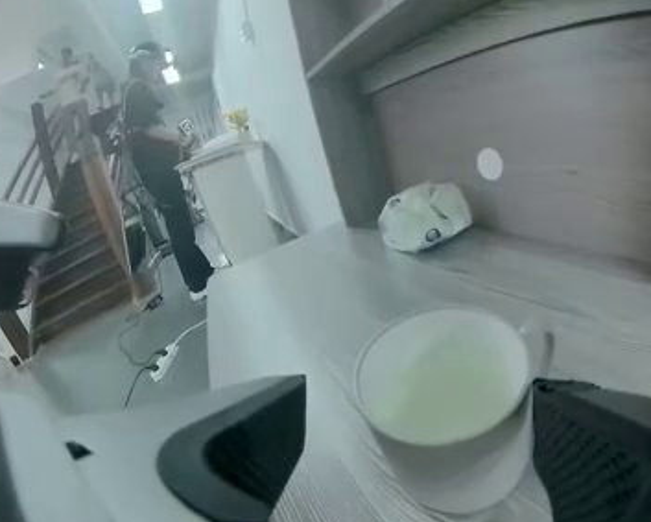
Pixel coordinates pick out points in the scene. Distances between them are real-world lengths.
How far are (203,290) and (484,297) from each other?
189.5cm

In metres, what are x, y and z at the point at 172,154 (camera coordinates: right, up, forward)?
(-0.868, 0.562, 1.481)

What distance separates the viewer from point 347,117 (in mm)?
581

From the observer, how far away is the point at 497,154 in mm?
336

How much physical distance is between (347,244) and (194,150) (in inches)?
53.80

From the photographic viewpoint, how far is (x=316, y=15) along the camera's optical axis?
1.612 ft

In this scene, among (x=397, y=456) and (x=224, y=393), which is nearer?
(x=224, y=393)

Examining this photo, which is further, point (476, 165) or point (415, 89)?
point (415, 89)

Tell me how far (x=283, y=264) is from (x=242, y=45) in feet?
5.798

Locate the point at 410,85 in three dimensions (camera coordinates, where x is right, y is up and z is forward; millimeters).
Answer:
(139, 324, 438)

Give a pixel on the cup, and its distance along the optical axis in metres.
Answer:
(443, 399), 0.100 metres

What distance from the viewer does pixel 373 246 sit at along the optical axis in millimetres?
512

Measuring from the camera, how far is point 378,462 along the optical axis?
0.172 m

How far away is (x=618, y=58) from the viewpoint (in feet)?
0.430

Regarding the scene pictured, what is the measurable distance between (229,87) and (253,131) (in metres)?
1.112

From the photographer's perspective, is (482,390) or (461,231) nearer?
(482,390)

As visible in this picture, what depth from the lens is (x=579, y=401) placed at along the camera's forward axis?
0.048 m

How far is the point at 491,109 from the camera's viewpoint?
0.310 m
